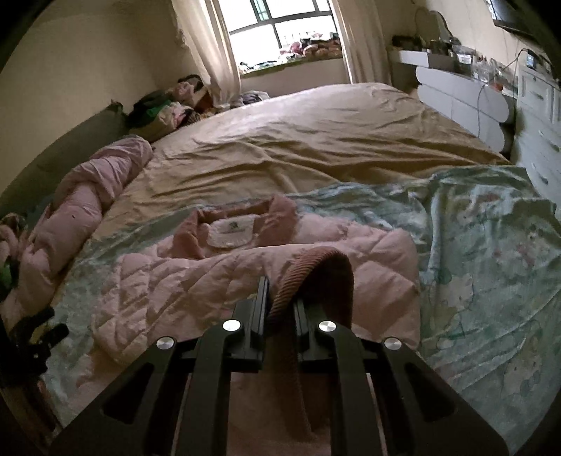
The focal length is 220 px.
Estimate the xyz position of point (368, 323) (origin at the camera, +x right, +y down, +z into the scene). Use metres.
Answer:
(0.087, 0.090, 0.181)

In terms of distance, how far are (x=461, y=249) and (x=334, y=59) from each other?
253.9 cm

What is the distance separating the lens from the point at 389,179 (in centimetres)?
36.8

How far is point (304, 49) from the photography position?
1806mm

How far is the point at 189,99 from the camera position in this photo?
1678mm

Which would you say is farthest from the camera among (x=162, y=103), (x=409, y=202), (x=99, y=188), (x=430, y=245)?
(x=162, y=103)

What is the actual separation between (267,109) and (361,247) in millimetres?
1082

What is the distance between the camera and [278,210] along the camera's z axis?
34.3 centimetres

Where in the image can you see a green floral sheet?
[491,263]

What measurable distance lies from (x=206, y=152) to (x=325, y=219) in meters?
0.67

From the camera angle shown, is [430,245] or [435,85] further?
[435,85]

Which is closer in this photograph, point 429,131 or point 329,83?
point 429,131

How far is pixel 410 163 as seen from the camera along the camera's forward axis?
38.4 cm

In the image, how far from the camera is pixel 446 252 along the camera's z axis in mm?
233

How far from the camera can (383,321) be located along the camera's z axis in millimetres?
176

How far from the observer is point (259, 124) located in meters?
0.85

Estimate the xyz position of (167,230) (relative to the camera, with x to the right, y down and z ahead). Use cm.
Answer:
(-27.2, 0.0, 47.8)

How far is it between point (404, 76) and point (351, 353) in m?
2.73
